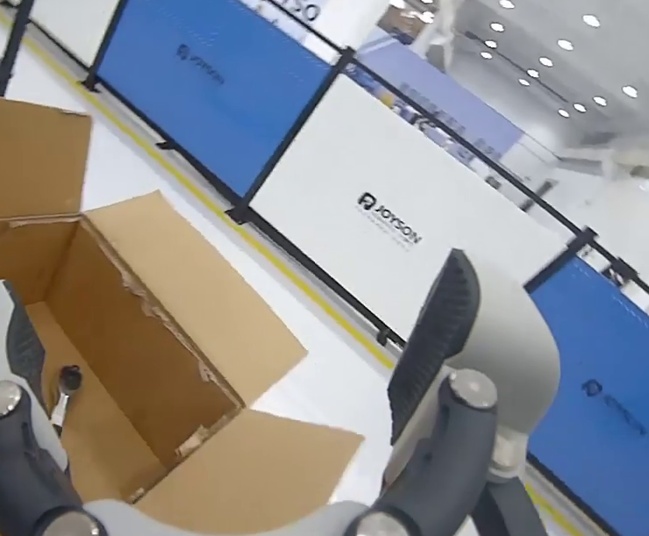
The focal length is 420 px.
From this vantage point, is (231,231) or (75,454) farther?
(231,231)

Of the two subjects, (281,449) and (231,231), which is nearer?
(281,449)

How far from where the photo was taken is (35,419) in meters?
0.075

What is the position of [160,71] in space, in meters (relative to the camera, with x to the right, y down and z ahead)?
(-1.074, -1.279, 2.576)

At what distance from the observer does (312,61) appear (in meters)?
2.322

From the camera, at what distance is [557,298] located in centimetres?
238.1

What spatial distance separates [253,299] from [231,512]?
10.17 inches

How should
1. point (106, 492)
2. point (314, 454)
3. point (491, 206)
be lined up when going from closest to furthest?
1. point (314, 454)
2. point (106, 492)
3. point (491, 206)

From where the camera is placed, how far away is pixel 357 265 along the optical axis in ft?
8.654

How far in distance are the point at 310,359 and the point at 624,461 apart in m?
1.847

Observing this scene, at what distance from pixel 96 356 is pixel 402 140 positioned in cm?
212.7

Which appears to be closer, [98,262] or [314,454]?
[314,454]

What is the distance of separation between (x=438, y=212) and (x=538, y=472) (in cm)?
160.4

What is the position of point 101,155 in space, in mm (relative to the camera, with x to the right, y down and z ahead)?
(-1179, -574, 2060)

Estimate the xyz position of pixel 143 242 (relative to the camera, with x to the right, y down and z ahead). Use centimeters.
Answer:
(-21.3, -2.4, 47.5)

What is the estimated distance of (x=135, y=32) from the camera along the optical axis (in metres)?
2.533

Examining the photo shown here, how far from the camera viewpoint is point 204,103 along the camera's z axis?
256.9cm

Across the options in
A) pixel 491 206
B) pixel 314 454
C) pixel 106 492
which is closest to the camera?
pixel 314 454

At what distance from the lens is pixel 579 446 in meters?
2.586

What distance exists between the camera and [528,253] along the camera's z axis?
7.718 feet

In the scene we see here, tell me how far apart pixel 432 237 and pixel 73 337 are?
7.132 feet

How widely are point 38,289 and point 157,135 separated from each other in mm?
2509

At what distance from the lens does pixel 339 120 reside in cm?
238.7
